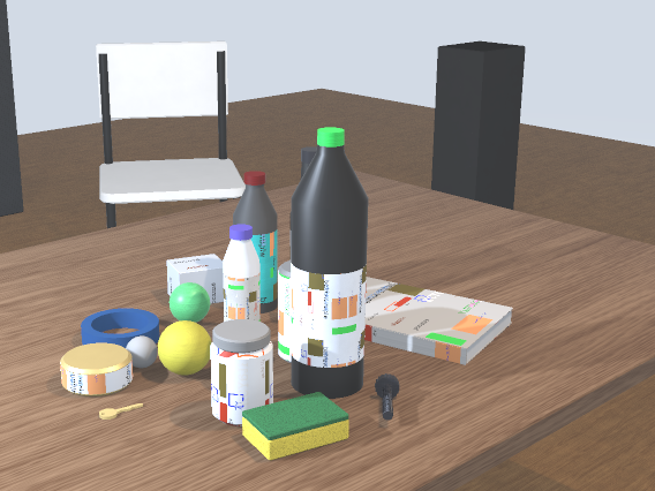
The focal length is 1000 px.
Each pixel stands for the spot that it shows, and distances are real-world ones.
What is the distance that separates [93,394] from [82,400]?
0.01 metres

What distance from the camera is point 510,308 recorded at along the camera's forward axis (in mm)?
1402

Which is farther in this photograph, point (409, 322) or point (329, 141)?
point (409, 322)

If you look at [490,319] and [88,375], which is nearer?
[88,375]

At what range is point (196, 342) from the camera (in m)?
1.20

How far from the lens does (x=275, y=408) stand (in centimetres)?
109.0

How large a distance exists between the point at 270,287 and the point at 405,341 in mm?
223

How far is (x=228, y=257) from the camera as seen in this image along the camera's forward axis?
130.4 cm

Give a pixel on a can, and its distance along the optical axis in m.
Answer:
(96, 369), 1.163 m

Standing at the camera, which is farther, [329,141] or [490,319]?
[490,319]

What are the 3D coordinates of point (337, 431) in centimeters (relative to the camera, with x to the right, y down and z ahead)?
(1.0, 19.9, 107.8)

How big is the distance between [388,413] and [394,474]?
9.9 centimetres

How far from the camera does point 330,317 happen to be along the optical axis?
1.15 m

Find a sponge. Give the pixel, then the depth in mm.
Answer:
(294, 425), 1055 mm

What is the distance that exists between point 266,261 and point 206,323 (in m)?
0.12

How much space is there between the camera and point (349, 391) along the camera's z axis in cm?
118.7

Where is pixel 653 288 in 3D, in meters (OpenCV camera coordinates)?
(0.494, 0.066, 1.548)

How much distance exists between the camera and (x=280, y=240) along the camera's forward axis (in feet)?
5.74

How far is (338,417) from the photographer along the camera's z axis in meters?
1.07

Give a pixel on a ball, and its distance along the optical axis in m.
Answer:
[185, 347], 1.197 m
